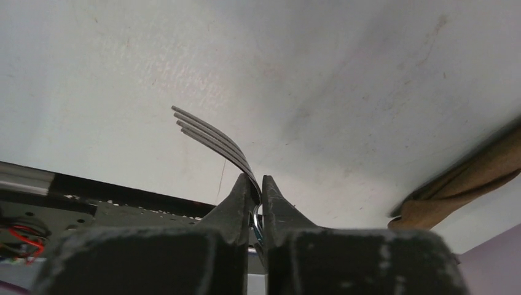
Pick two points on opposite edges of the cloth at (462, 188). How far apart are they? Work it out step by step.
Actual size: about 5.1 cm
Opposite edges: (450, 169), (470, 201)
Apparent size = sqrt((470 - 450)^2 + (201 - 169)^2) = 38 px
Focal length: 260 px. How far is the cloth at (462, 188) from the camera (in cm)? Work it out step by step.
Distance from the camera = focal length * actual size / apparent size = 260 * 5.1 / 38 = 34.9 cm
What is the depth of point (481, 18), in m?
0.21
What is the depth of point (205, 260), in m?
0.03
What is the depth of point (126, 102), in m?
0.20
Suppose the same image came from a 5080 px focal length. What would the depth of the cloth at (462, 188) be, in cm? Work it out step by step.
Distance from the camera = focal length * actual size / apparent size = 5080 * 5.1 / 38 = 681.8 cm
